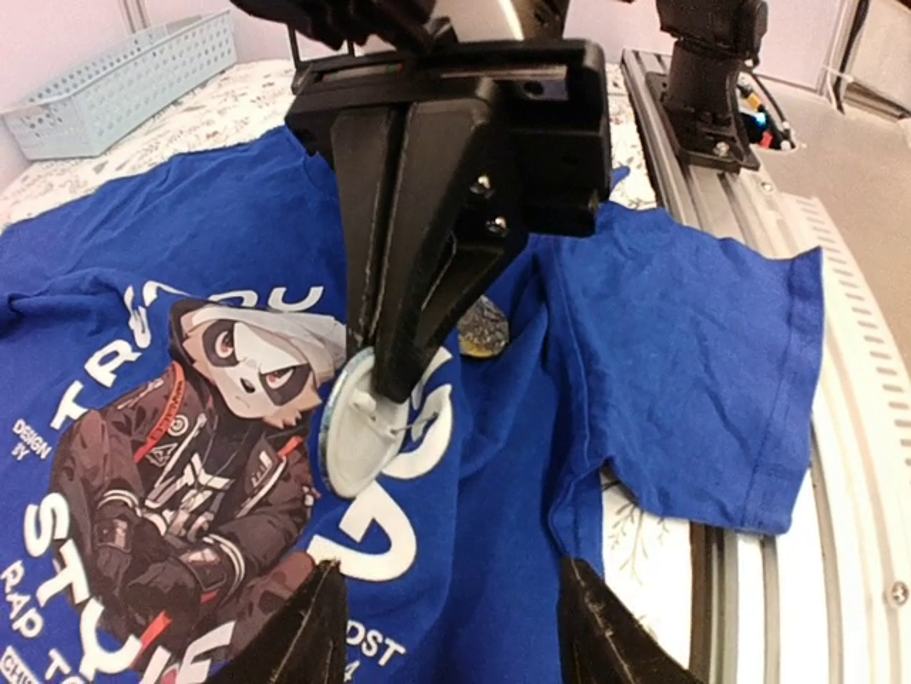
Input: When the round badge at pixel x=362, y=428 and the clothing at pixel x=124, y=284 are slid together sideways, which edge of the round badge makes contact, right or left?
Output: left
Input: Would a small move of the gripper to the camera's left take it farther from the clothing?
Output: no
Input: If the gripper traveled in a straight line from the camera to each object, which trip would be shorter, the round badge or the clothing?
Output: the round badge
